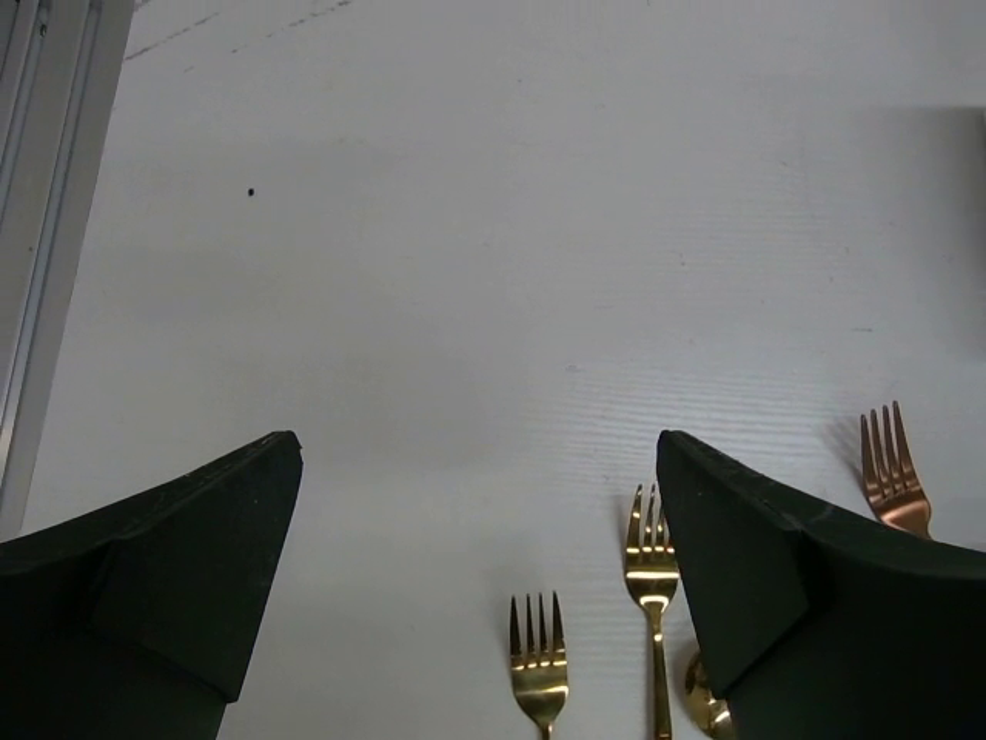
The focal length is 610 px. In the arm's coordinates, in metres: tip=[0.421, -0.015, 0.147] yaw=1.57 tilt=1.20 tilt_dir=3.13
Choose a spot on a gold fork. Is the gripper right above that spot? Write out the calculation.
Gold fork: pixel (539, 669)
Spot straight below the gripper: (476, 501)
Offset right in the picture ≈ 0.027 m
Offset up in the picture ≈ -0.071 m
Picture right, in the arm's axes = (cos(yaw), sin(yaw)) = (cos(1.57), sin(1.57)) = (0.001, 1.000)
Picture up, in the arm's axes = (-sin(yaw), cos(yaw)) = (-1.000, 0.001)
Move = offset right * picture right + offset up * picture up = 0.027 * (0.001, 1.000) + (-0.071) * (-1.000, 0.001) = (0.071, 0.027) m
Target = tip + move = (0.421, -0.015) + (0.071, 0.027) = (0.492, 0.012) m
Length of the move = sqrt(0.071^2 + 0.027^2) = 0.076 m
Lined up (within 0.02 m)? 0.076 >= 0.02, so no
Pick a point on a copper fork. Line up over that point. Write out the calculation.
Copper fork: pixel (895, 494)
Spot straight below the gripper: (476, 501)
Offset right in the picture ≈ 0.194 m
Offset up in the picture ≈ 0.001 m
Picture right, in the arm's axes = (cos(yaw), sin(yaw)) = (cos(1.57), sin(1.57)) = (0.001, 1.000)
Picture up, in the arm's axes = (-sin(yaw), cos(yaw)) = (-1.000, 0.001)
Move = offset right * picture right + offset up * picture up = 0.194 * (0.001, 1.000) + 0.001 * (-1.000, 0.001) = (-0.001, 0.194) m
Target = tip + move = (0.421, -0.015) + (-0.001, 0.194) = (0.420, 0.179) m
Length of the move = sqrt((-0.001)^2 + 0.194^2) = 0.194 m
Lined up already (within 0.02 m)? 0.194 >= 0.02, so no
